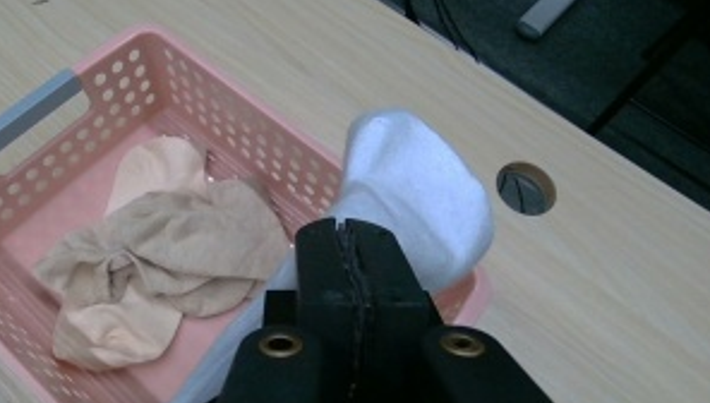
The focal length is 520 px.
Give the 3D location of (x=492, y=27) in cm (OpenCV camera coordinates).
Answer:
(35.5, -45.3, 144.0)

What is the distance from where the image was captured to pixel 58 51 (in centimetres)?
43.2

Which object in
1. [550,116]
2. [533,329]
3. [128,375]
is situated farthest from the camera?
[550,116]

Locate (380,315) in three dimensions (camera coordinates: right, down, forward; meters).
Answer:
(0.004, 0.017, 0.076)

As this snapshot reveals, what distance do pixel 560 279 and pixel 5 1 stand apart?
0.530m

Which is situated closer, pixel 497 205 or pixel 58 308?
pixel 58 308

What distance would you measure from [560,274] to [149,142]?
1.081ft

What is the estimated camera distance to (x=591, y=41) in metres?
1.463

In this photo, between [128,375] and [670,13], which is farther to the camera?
[670,13]

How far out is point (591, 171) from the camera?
46.0 centimetres

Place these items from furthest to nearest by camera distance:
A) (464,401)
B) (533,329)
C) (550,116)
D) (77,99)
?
1. (550,116)
2. (77,99)
3. (533,329)
4. (464,401)

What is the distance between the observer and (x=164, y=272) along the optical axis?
334 mm

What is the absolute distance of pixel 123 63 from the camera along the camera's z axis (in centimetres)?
35.3

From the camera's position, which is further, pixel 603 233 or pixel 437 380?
pixel 603 233

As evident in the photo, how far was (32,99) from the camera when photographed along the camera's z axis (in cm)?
31.1

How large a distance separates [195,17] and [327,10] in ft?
0.402

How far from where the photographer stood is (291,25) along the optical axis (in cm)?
48.4

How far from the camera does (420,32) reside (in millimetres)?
503

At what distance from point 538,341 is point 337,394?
33.8 cm

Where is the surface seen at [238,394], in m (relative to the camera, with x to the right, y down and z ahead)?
(-0.014, 0.023, 0.060)

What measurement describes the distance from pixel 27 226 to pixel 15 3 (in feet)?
0.755

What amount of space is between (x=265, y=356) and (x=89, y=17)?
0.485m

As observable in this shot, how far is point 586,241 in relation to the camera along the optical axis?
428 mm
